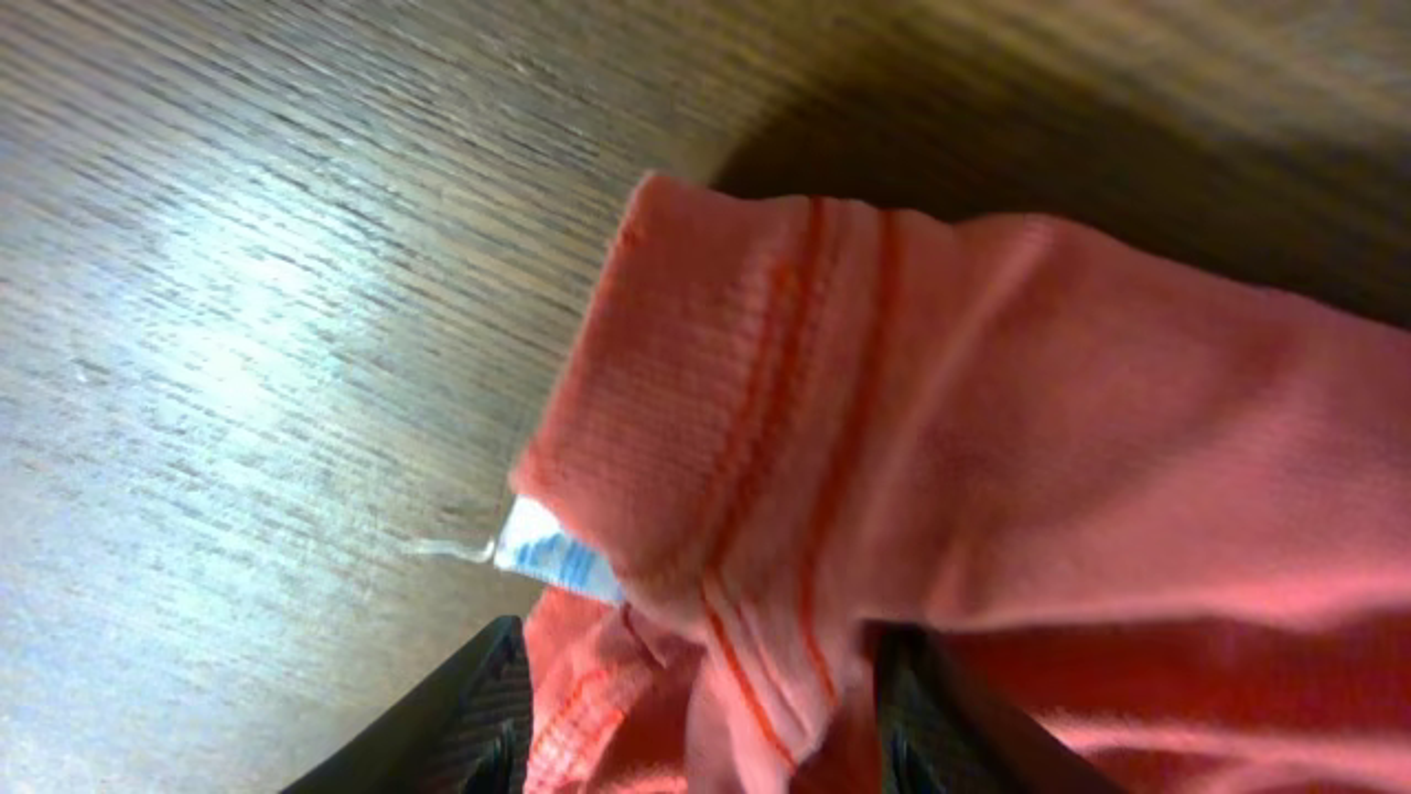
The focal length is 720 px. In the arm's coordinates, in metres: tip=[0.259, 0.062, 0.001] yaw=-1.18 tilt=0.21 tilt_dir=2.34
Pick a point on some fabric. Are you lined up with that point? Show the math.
Fabric: at (1041, 444)
Going straight down, the gripper lands at: (720, 576)
Error right in the picture ≈ 0.037 m
Error up in the picture ≈ 0.034 m
Picture right, in the arm's axes = (cos(yaw), sin(yaw)) = (cos(-1.18), sin(-1.18)) = (0.381, -0.925)
Picture up, in the arm's axes = (-sin(yaw), cos(yaw)) = (0.925, 0.381)
Move = error right × picture right + error up × picture up = 0.037 × (0.381, -0.925) + 0.034 × (0.925, 0.381) = (0.046, -0.021) m
Goal = tip + move = (0.259, 0.062) + (0.046, -0.021) = (0.305, 0.041) m
Length of the move = √(0.046² + (-0.021)²) = 0.051 m
Lined up (within 0.02 m)? 0.051 ≥ 0.02, so no
